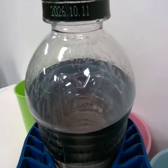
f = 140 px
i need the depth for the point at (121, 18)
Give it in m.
0.265 meters.
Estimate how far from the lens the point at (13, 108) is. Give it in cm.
71.6 centimeters.
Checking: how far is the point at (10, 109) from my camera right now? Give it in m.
0.713 meters.
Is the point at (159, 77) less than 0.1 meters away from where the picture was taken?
No.
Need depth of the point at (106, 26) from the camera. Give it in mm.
297 millimeters.
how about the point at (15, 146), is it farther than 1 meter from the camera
No.
